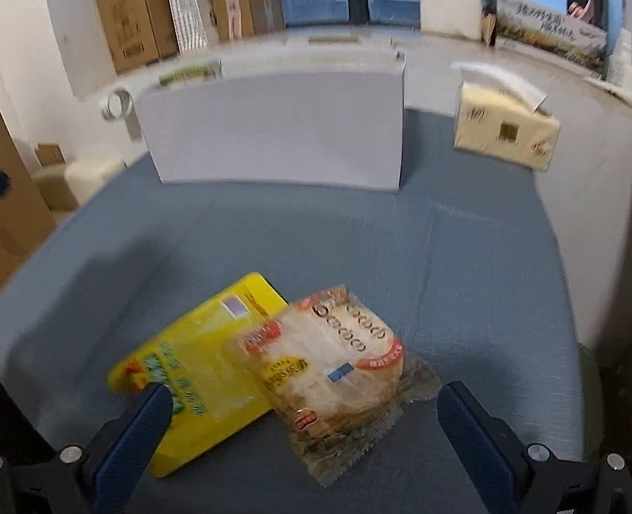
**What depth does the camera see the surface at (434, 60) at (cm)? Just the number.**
41.0

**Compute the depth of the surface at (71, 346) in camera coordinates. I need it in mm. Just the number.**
191

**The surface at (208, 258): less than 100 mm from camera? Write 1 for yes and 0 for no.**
0

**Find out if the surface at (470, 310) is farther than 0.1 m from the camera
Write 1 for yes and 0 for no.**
1

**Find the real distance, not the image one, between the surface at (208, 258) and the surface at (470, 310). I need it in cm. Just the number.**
20.0

